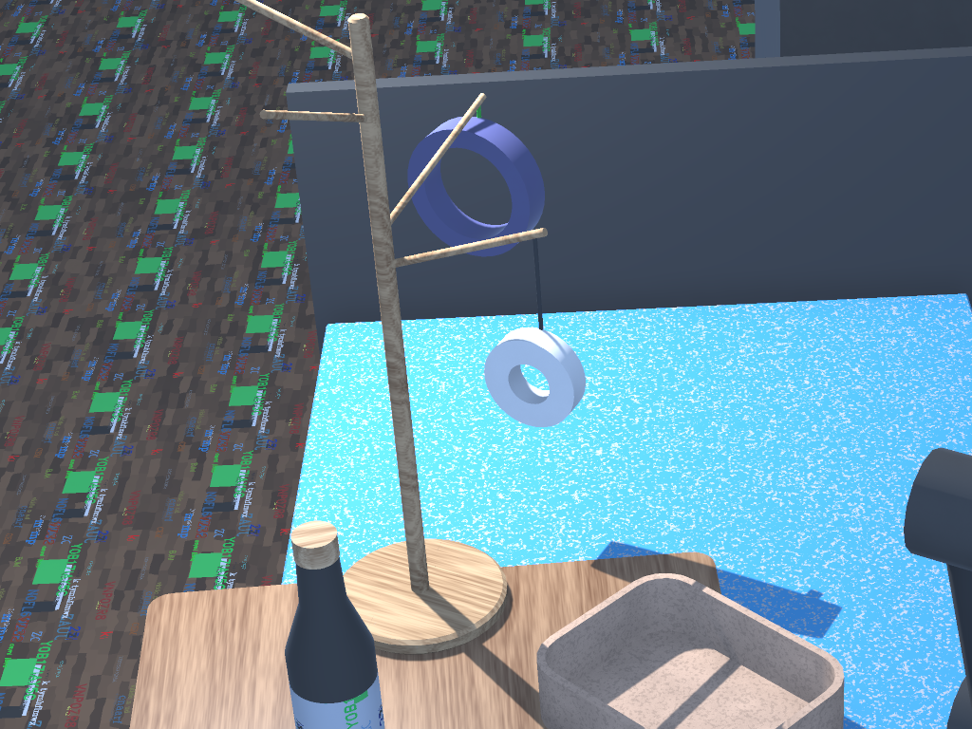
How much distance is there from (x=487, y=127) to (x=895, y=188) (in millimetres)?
529

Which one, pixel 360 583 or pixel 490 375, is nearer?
pixel 490 375

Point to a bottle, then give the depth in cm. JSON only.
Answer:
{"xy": [328, 642], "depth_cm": 146.2}

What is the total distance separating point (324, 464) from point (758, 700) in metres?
0.483

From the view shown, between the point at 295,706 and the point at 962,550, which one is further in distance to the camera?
the point at 295,706

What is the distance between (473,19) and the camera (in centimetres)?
514.2

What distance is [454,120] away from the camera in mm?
1684

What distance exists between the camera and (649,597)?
1678 mm

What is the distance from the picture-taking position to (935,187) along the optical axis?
2.039 m

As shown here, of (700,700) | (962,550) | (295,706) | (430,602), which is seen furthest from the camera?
(430,602)

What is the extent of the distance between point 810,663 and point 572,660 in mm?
173

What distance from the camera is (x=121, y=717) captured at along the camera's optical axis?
3.121 metres

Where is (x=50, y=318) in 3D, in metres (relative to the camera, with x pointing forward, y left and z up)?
(4.096, 0.795, 0.084)

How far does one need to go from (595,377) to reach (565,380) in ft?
1.566

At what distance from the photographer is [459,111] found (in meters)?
2.013

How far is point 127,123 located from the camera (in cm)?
479.2

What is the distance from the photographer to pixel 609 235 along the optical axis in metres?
2.075

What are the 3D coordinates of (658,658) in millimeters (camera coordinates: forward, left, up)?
(1670, -128, -219)
